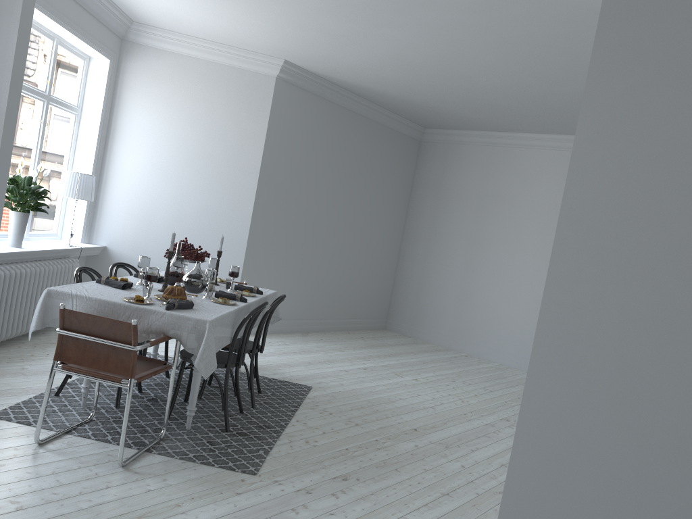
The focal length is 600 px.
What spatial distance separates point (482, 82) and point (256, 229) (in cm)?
312

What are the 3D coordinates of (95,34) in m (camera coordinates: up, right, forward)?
(2.29, -2.55, 6.10)

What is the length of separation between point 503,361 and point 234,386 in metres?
5.26

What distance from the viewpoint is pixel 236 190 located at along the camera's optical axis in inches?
282

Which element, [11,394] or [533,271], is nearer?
[11,394]

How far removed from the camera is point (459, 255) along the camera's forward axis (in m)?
9.27

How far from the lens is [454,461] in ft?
14.3

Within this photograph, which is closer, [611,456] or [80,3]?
[611,456]

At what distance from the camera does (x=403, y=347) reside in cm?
865

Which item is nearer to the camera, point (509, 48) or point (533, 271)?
point (509, 48)

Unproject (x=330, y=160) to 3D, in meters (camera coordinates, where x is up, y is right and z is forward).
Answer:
(1.35, -0.22, 8.18)

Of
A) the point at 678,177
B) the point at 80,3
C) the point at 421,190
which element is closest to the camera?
the point at 678,177

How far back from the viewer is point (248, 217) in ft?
23.7

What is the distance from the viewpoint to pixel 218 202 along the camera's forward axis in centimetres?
713

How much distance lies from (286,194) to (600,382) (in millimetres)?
6213

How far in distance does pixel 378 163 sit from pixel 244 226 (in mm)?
2721

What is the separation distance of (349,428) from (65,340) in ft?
7.37

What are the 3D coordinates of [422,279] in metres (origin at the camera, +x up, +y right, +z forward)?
(-0.32, 1.22, 9.64)

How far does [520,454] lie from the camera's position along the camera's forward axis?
1851mm

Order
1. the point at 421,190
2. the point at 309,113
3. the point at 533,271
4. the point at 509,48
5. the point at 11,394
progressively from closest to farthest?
the point at 11,394, the point at 509,48, the point at 309,113, the point at 533,271, the point at 421,190

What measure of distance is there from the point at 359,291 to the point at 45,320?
234 inches

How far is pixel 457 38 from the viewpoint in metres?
5.26

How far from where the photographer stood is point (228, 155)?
7.11 meters
